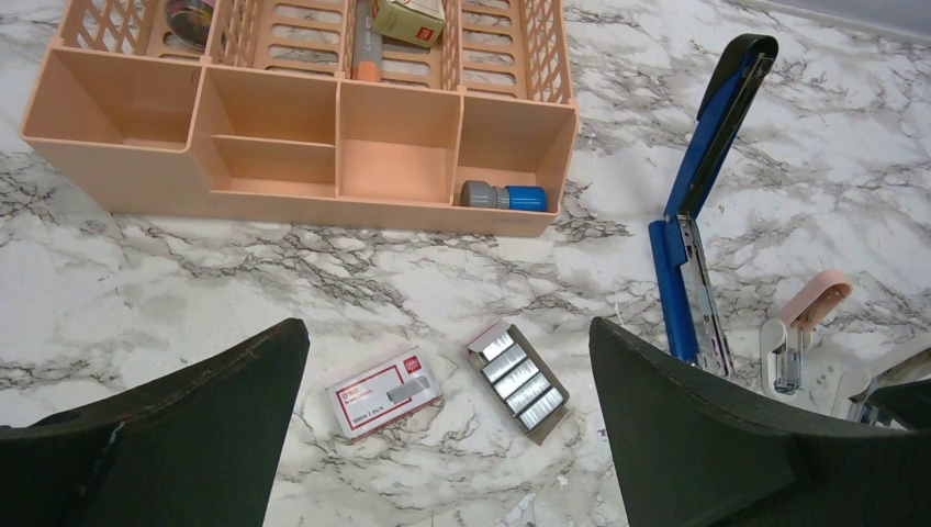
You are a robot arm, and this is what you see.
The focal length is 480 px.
Q: Longest side of the red-and-white box seen at <379, 395> — how long? No need to be exact.
A: About 0.07 m, I think.
Q: What's the actual width across the red-and-white box seen at <379, 395>? No need to be exact.
A: 0.04 m wide.
Q: How long is the pink clip seen at <829, 288> in reality? No need to be exact.
A: Somewhere around 0.06 m.
